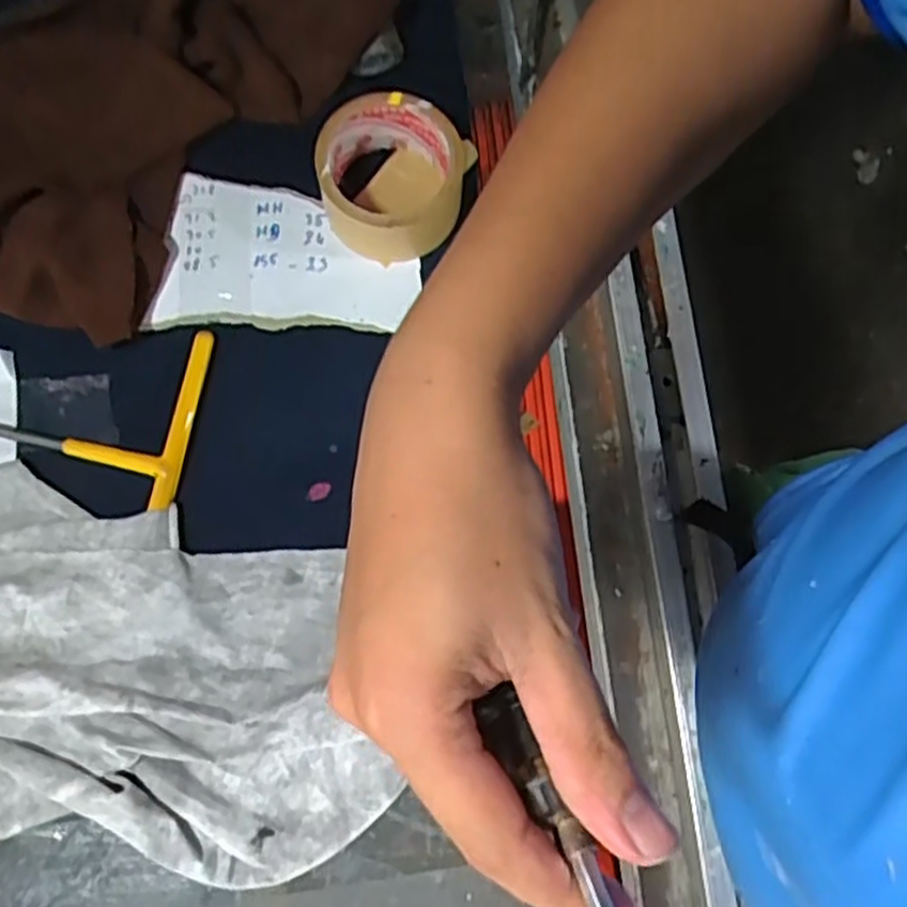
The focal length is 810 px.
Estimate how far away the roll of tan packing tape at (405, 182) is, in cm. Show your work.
Endpoints: (395, 91), (395, 263)
True size ≈ 11.1 cm
Size in the image = 263 − 91 = 172 px
Distance = focal length × true size ÷ size in the image = 810 × 11.1 ÷ 172 = 52.3 cm
